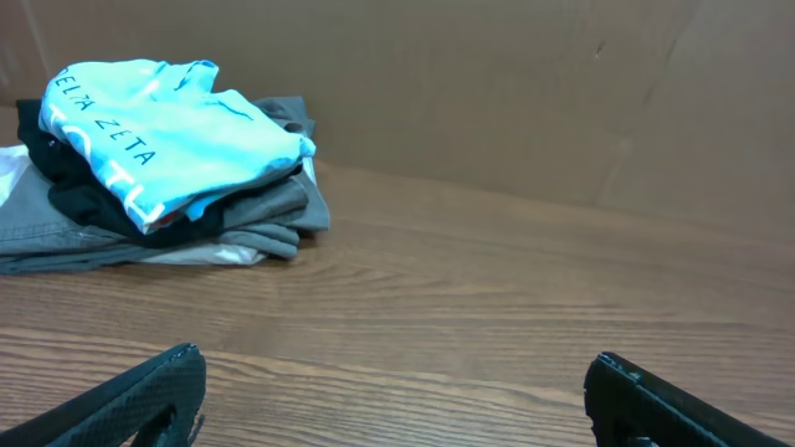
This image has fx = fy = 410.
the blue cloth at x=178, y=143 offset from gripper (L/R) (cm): left: 18.0
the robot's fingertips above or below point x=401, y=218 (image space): below
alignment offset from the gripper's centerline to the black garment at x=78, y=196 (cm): left: 25.0 / down: 4.5
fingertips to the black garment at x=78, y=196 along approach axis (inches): 8.6
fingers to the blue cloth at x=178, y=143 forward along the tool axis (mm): 251
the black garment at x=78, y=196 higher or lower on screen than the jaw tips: higher
